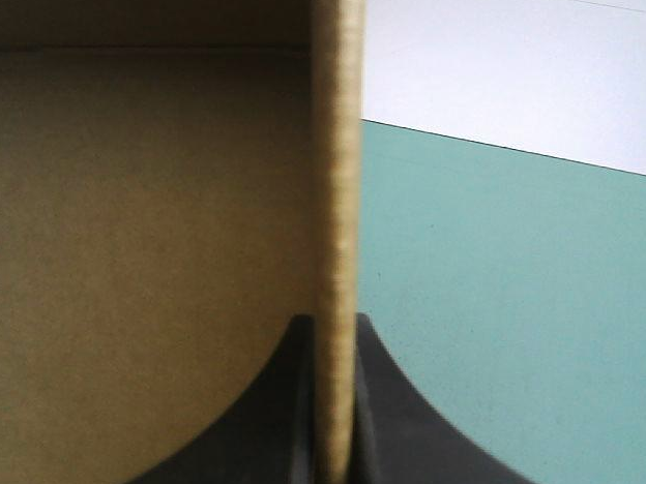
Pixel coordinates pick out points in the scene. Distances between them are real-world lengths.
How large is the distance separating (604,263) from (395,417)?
1.842 ft

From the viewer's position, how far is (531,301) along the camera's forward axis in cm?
53.3

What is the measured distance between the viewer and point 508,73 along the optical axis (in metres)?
0.66

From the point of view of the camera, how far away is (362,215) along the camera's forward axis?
1.900ft

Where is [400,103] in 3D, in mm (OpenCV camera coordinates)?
(99, -177, 646)

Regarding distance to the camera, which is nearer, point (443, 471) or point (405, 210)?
point (443, 471)

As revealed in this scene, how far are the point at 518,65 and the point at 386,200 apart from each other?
26.3cm

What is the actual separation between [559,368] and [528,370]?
0.03m

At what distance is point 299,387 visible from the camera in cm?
8.8

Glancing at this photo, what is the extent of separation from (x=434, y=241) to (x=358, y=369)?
0.49 metres

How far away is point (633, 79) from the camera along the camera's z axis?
0.66 metres

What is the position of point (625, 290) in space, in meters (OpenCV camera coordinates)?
(0.317, 0.050, 0.543)

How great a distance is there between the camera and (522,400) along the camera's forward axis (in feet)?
1.58

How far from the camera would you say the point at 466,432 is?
46.6cm

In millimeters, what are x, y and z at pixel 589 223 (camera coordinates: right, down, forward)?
(302, -21, 584)

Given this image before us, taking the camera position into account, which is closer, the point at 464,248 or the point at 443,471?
the point at 443,471

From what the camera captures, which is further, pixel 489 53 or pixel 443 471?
pixel 489 53

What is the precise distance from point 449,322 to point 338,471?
0.45m

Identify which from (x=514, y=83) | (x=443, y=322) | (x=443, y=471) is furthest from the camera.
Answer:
(x=514, y=83)

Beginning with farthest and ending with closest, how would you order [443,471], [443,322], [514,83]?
[514,83] > [443,322] > [443,471]

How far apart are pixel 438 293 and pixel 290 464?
48.5cm

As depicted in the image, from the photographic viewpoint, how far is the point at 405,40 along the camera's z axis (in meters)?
0.67

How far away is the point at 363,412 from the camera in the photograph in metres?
0.08
